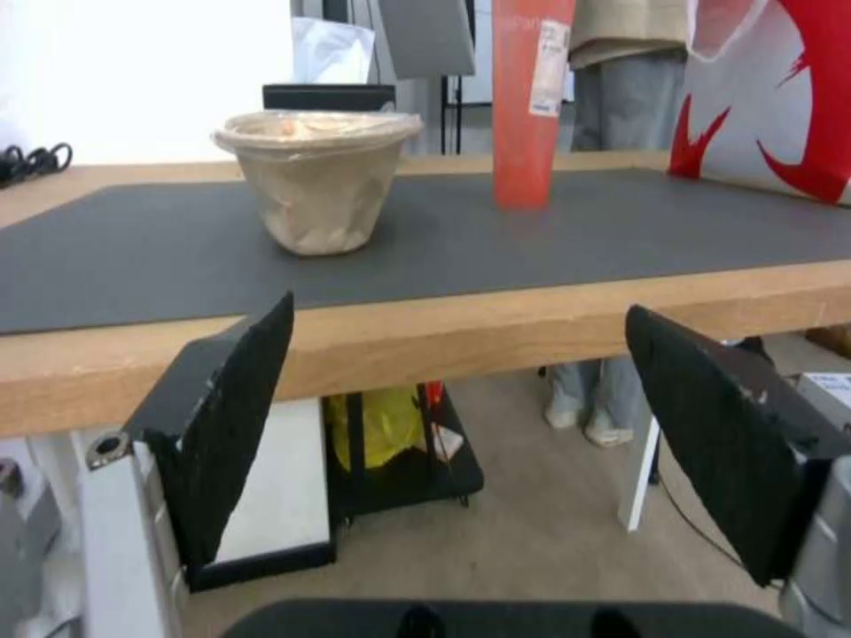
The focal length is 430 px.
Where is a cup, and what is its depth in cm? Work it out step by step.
Position in the image: (527, 106)
Edges: (493, 104), (560, 104)
Size in the image = 560 - 493 = 67 px
Physical size ≈ 6.2 cm
Depth = focal length × physical size / size in the image = 430 × 6.2 / 67 = 39.8 cm
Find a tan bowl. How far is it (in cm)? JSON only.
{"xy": [319, 178], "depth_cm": 26.1}
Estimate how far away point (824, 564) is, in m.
0.070
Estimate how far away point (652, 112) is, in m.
1.058
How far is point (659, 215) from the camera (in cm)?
41.4
